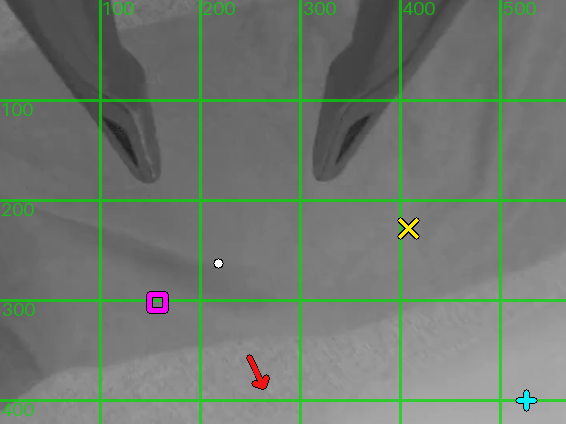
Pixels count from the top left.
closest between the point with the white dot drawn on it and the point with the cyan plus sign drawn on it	The point with the white dot drawn on it.
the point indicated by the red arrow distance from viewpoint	19.6cm.
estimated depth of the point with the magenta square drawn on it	15.7cm.
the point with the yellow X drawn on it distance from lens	16.5cm.
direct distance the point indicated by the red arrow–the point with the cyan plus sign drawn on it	16.7cm.
